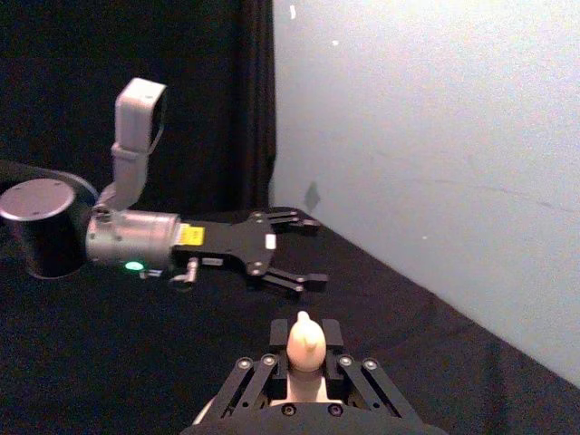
[request] Find which of the point at 548,308 and the point at 318,198 lies farther from the camera.
a) the point at 548,308
b) the point at 318,198
[reply] b
[request] The point at 36,361 and the point at 548,308: distance?
a) 0.324 meters
b) 0.548 meters
[reply] b
[request] how far between the point at 318,198 and the point at 555,80
a) 1.385 meters
b) 2.317 meters
c) 0.828 meters
d) 0.495 meters
[reply] d
[request] Which is nearer to us in this shot, the point at 242,111 or the point at 157,134?
a) the point at 157,134
b) the point at 242,111
[reply] a
